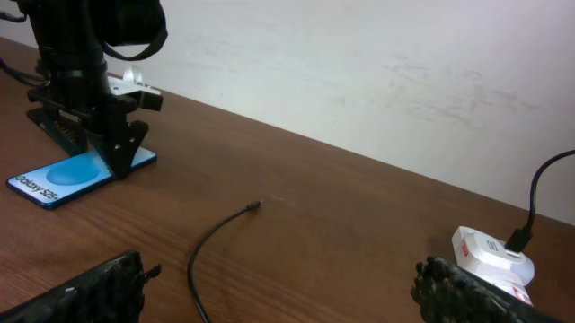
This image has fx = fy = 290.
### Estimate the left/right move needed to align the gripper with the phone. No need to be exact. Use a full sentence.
The arm's lateral step to align the jaws with the phone is 27 cm to the left.

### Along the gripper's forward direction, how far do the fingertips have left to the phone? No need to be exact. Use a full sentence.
Along the gripper's pointing direction, the phone lies ahead of the fingertips by 23 cm.

